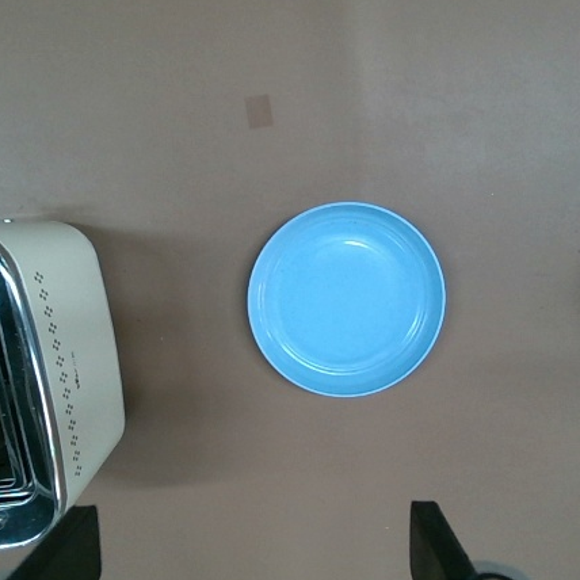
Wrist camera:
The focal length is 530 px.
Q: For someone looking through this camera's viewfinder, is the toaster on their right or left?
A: left
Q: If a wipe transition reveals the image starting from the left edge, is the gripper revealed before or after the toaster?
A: after
